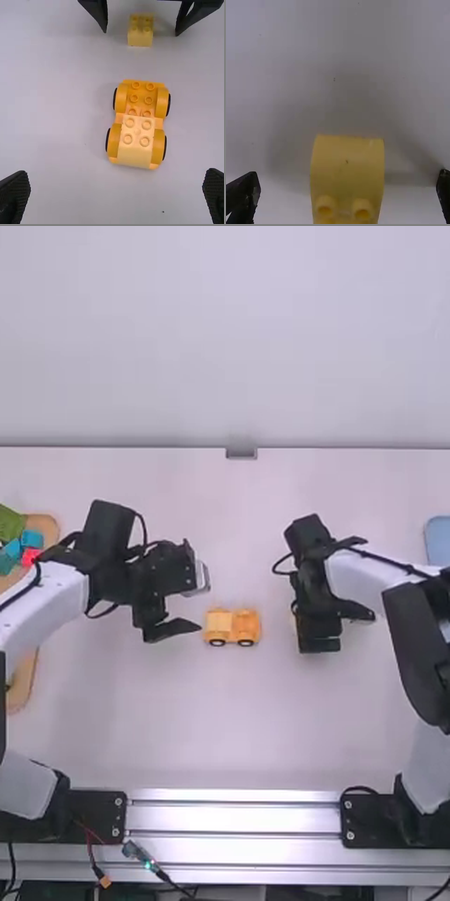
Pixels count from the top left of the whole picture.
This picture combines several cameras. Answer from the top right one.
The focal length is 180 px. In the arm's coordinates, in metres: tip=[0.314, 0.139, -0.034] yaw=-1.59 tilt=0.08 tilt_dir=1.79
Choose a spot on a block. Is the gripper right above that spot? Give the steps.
Block: at (347, 173)
Where the gripper would land: (348, 181)
Error right in the picture ≈ 0.001 m
Error up in the picture ≈ 0.017 m
Picture right, in the arm's axes = (cos(yaw), sin(yaw)) = (cos(-1.59), sin(-1.59)) = (-0.019, -1.000)
Picture up, in the arm's axes = (-sin(yaw), cos(yaw)) = (1.000, -0.019)
Move = error right × picture right + error up × picture up = 0.001 × (-0.019, -1.000) + 0.017 × (1.000, -0.019) = (0.017, -0.001) m
New position = tip + move = (0.314, 0.139) + (0.017, -0.001) = (0.331, 0.138) m
Distance to move = √(0.017² + (-0.001)²) = 0.017 m
Lined up (within 0.02 m)? 0.017 < 0.02, so yes
